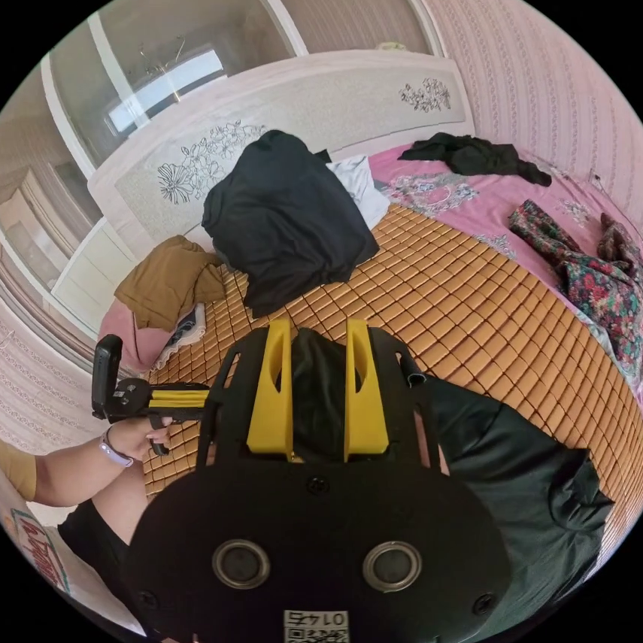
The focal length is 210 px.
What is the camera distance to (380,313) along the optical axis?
323 mm

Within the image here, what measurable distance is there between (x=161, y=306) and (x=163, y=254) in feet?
0.400

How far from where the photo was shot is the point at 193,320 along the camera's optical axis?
0.393 m

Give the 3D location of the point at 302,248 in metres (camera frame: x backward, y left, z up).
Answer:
(-0.374, 0.035, 0.135)

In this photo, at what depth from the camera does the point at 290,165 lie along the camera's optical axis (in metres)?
0.319

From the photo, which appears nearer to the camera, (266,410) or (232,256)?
(266,410)

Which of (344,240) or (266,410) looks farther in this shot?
(344,240)

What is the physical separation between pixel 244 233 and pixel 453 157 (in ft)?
2.534

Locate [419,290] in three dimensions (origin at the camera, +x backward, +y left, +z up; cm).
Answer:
(-32.4, -16.1, 5.0)

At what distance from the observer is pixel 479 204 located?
0.379 meters

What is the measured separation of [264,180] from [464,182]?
0.566 metres

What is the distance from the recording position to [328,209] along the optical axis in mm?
342

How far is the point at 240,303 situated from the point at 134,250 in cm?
55.8

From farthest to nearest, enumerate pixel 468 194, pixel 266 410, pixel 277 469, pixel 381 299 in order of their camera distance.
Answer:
pixel 468 194, pixel 381 299, pixel 266 410, pixel 277 469

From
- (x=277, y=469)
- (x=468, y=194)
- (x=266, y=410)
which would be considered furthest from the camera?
(x=468, y=194)

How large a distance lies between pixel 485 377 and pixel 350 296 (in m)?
0.245

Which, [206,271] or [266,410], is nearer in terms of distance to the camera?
[266,410]

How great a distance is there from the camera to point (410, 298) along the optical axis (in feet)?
1.051

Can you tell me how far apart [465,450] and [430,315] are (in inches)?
7.55

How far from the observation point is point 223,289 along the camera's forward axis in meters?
0.434

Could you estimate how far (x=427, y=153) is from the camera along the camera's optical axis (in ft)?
2.021

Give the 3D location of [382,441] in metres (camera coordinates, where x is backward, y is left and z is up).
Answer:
(-0.059, -0.019, -0.038)

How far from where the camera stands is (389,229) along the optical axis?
43.6 cm
